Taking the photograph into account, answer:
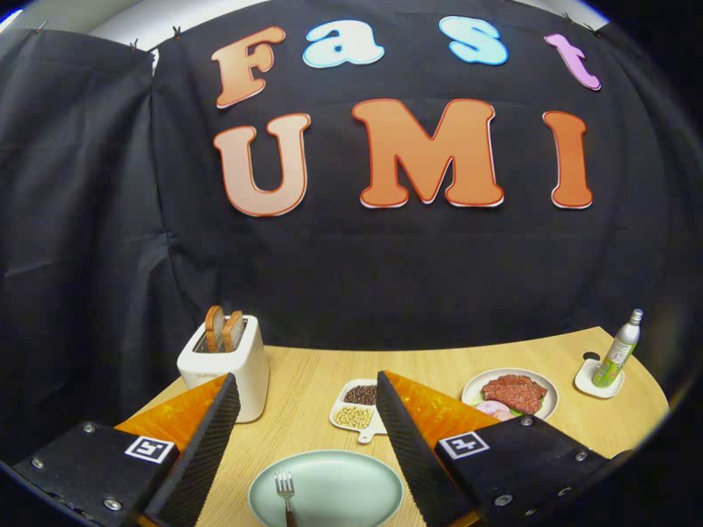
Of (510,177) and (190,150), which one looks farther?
(190,150)

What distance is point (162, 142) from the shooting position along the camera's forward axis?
76.3cm

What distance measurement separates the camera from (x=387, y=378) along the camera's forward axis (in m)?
0.138

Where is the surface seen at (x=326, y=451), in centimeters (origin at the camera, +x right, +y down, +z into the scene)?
(-2.3, 32.6, 34.7)

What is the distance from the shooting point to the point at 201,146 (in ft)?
2.493

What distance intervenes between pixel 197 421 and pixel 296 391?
21.38 inches

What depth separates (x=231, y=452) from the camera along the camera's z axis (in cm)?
35.2

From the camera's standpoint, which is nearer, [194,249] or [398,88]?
[398,88]

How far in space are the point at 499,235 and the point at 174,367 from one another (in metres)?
1.164

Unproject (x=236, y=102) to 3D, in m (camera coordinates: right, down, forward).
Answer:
(-0.329, -0.565, 0.695)

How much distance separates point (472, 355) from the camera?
68.1 cm

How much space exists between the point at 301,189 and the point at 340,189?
107 mm

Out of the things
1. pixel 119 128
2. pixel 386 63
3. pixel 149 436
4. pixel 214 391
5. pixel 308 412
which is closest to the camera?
pixel 149 436

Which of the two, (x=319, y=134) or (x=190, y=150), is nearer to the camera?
(x=319, y=134)

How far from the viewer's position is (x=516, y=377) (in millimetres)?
494

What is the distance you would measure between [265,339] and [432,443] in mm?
931

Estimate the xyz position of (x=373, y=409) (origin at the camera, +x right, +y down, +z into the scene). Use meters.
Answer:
(0.052, 0.315, 0.480)

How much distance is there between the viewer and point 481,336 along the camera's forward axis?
0.753 metres

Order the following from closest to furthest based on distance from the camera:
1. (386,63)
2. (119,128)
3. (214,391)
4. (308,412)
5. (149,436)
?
(149,436) → (214,391) → (308,412) → (386,63) → (119,128)

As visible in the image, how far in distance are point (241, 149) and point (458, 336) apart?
882 mm

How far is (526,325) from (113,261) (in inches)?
50.48

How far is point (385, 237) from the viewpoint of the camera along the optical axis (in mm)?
734

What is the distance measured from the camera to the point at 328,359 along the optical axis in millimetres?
712
